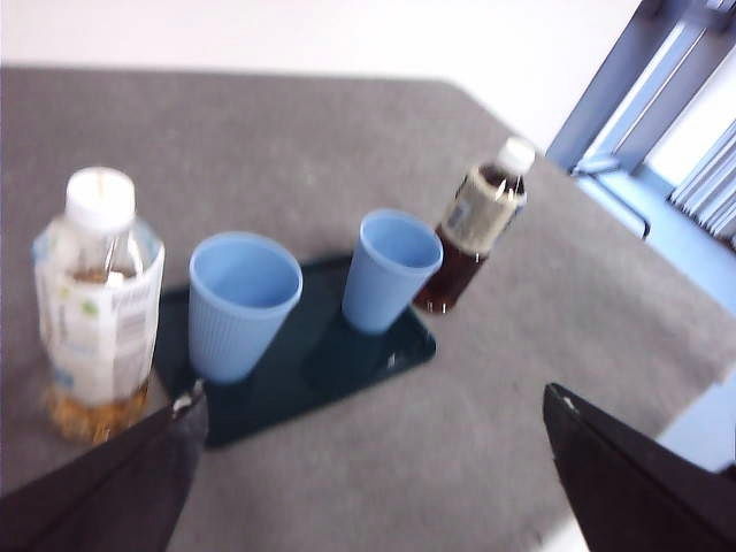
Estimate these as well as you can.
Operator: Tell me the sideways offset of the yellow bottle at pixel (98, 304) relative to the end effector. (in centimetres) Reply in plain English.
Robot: 14.7 cm left or so.
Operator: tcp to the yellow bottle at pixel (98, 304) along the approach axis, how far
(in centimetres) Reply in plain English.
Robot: Close to 14.7 cm.
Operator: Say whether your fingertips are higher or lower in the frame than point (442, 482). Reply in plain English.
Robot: The fingertips are higher in the frame.
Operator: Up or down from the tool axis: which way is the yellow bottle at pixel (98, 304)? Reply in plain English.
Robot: Move down.
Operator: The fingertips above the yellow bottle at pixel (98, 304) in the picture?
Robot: No.
